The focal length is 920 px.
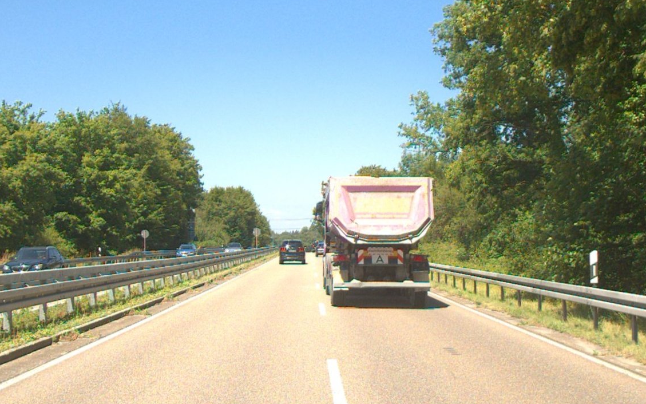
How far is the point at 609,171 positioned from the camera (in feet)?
80.2

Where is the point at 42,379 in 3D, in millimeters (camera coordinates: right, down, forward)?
(-3229, 1942, 10505)

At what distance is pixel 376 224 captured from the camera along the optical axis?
69.5ft

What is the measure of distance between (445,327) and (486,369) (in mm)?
5963

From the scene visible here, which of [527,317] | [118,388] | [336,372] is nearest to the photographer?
[118,388]

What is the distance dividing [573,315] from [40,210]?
45.8 meters

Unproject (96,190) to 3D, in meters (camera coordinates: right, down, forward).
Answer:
(-19.33, -0.95, 78.35)

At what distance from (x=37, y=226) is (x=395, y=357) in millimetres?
60058

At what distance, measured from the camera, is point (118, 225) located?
76084 mm

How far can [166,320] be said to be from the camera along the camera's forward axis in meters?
19.1

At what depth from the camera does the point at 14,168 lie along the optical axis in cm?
5892

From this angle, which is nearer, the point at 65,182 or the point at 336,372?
the point at 336,372

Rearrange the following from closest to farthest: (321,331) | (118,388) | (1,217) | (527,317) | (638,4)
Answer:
(118,388), (638,4), (321,331), (527,317), (1,217)

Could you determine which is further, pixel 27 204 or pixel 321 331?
pixel 27 204

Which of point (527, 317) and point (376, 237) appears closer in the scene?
point (527, 317)

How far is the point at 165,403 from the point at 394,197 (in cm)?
1316

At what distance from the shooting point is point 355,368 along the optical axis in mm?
11598

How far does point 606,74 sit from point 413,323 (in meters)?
10.2

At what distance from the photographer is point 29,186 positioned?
5850 centimetres

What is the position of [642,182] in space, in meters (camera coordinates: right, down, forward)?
(8.37, -0.49, 24.51)

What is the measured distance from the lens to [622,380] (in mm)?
10661

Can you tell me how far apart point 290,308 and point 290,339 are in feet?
24.5

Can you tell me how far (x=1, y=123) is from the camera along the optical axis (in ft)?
227
